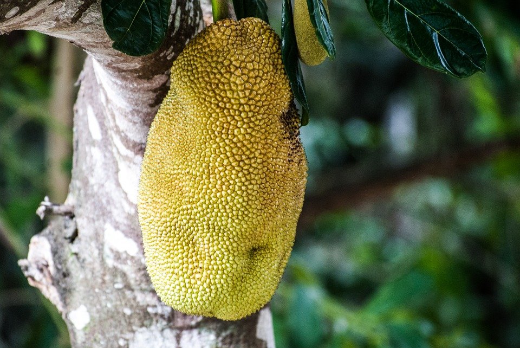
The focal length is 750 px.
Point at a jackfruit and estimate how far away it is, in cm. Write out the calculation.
Pixel: (222, 174)
Edges: (209, 315), (237, 22)
Size in the image = √((237 − 209)² + (315 − 22)²) = 294 px
Physical size ≈ 40.0 cm
Distance = focal length × physical size ÷ size in the image = 750 × 40.0 ÷ 294 = 102.0 cm
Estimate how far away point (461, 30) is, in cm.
98.9
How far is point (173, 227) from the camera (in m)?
1.024
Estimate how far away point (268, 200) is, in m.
1.025
